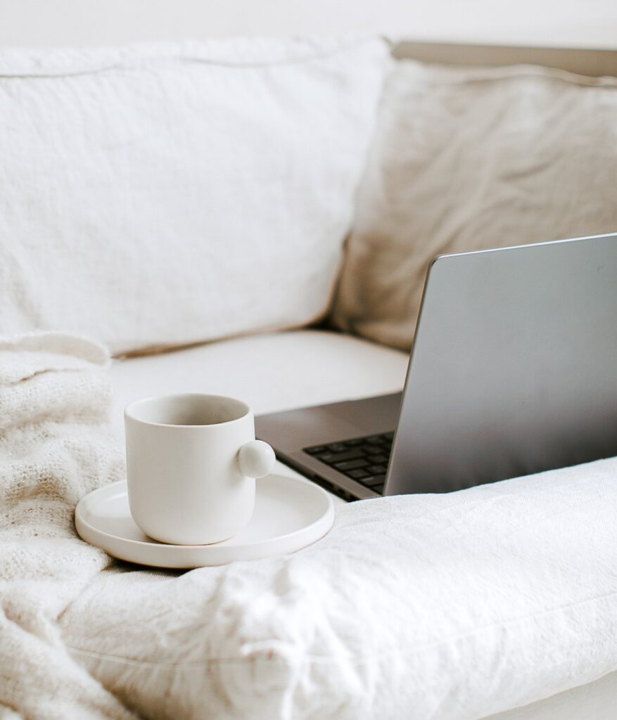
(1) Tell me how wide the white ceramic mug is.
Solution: about 90 mm
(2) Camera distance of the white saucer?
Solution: about 887 mm
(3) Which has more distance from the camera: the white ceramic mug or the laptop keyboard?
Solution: the laptop keyboard
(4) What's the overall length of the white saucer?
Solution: about 163 mm
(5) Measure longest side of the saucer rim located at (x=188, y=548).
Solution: about 161 mm
